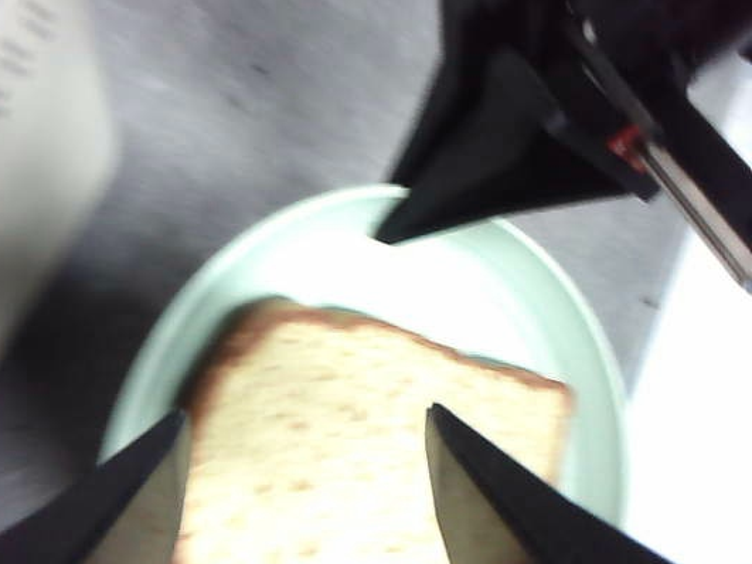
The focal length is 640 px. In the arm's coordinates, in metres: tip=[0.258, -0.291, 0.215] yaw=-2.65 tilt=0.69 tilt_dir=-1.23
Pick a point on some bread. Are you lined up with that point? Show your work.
Bread: pixel (327, 525)
Spot straight below the gripper: (286, 444)
Offset right in the image ≈ 0.013 m
Offset up in the image ≈ -0.022 m
Image right, in the arm's axes = (cos(yaw), sin(yaw)) = (cos(-2.65), sin(-2.65)) = (-0.882, -0.472)
Image up, in the arm's axes = (-sin(yaw), cos(yaw)) = (0.472, -0.882)
Move = offset right × image right + offset up × image up = 0.013 × (-0.882, -0.472) + (-0.022) × (0.472, -0.882) = (-0.022, 0.013) m
New position = tip + move = (0.258, -0.291) + (-0.022, 0.013) = (0.236, -0.278) m
Length of the move = √((-0.022)² + 0.013²) = 0.026 m
Lined up (within 0.02 m)? 0.026 ≥ 0.02, so no
